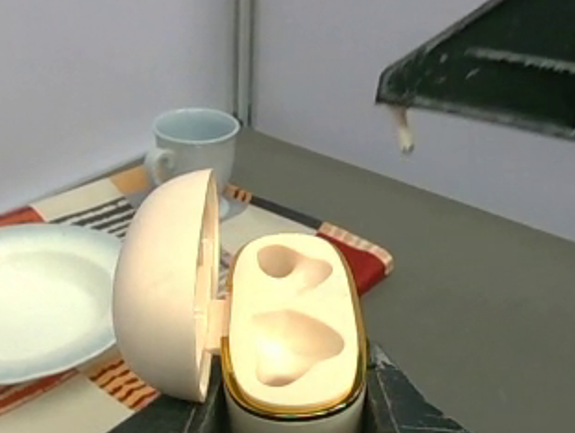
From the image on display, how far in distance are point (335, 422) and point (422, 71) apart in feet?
0.68

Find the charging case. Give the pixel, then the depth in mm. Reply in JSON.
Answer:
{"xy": [291, 361], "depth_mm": 112}

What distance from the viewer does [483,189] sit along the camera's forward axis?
0.87 metres

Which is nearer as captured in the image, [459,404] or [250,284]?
[250,284]

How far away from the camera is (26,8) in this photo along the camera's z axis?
2.393 ft

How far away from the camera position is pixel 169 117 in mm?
739

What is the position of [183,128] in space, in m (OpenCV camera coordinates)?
(-0.105, -0.088, 0.744)

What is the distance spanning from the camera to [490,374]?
56.4 centimetres

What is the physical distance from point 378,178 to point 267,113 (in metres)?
0.24

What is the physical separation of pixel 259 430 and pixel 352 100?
85.7 cm

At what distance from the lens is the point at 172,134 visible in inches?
28.91

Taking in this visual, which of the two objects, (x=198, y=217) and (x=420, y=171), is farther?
(x=420, y=171)

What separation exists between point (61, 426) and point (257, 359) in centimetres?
42.4

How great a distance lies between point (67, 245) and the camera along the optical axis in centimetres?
63.2

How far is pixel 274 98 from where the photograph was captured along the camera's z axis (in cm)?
101.6

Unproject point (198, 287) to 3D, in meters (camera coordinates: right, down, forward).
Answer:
(-0.013, 0.011, 0.107)

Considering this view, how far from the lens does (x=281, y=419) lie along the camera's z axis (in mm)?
103
